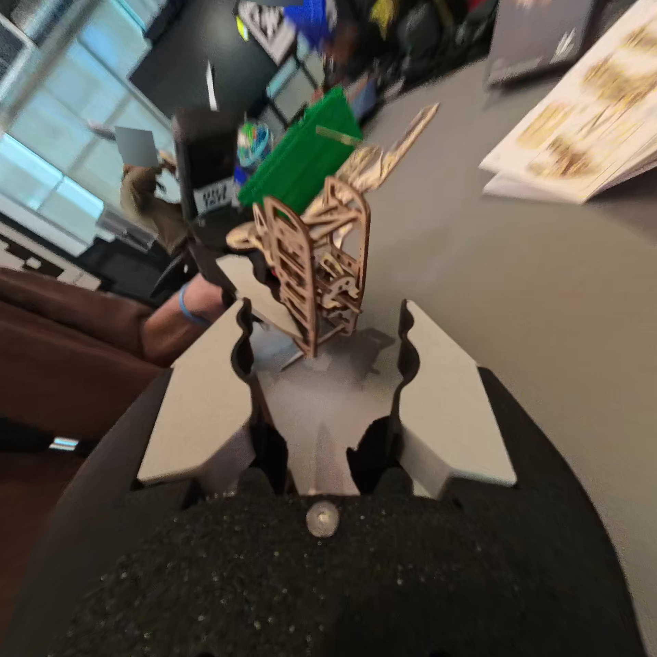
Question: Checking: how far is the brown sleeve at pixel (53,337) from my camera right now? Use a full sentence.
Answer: From the viewpoint of this photo, the brown sleeve at pixel (53,337) is 28.5 cm away.

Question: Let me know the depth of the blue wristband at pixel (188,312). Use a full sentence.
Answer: The depth of the blue wristband at pixel (188,312) is 35.6 cm.

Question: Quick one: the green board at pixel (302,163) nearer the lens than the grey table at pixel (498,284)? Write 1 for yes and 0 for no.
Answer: 0

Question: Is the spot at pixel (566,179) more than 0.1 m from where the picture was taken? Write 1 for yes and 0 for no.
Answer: 1

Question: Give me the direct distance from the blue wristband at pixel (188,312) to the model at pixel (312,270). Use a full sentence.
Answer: The segment joining the blue wristband at pixel (188,312) and the model at pixel (312,270) has a length of 26.4 cm.

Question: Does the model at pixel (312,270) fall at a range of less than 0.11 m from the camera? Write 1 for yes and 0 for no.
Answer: 0

